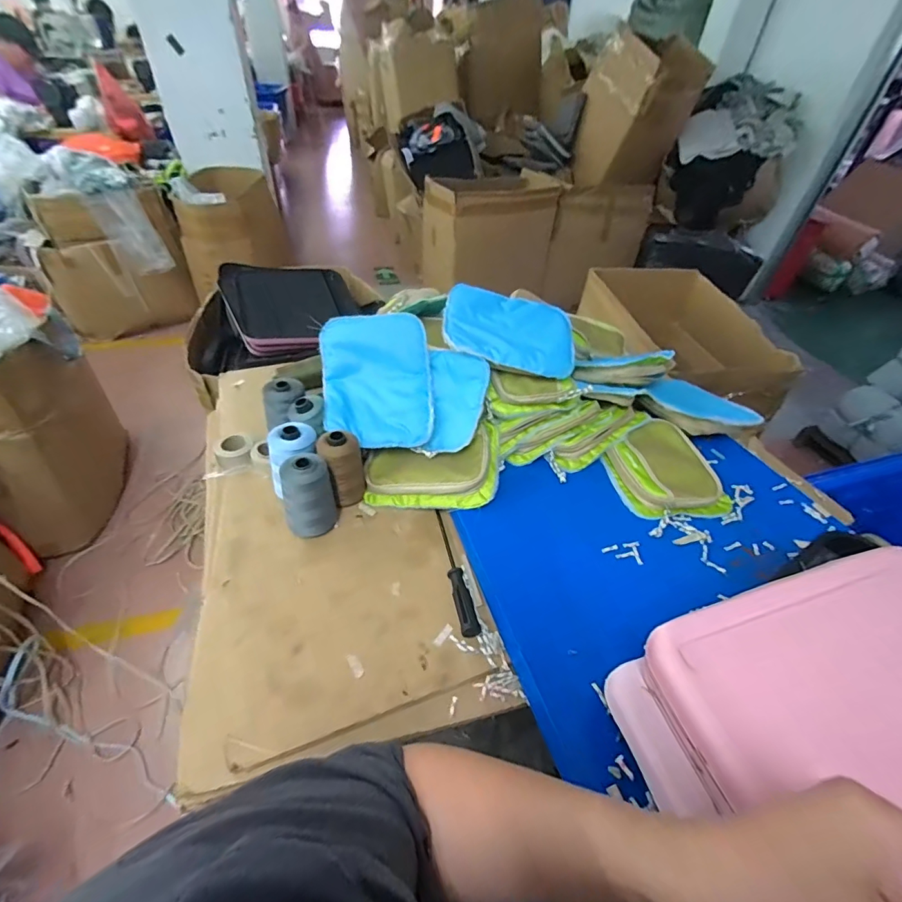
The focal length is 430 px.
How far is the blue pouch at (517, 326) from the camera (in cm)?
74.1
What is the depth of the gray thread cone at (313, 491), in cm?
59.6
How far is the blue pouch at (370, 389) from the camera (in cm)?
68.9
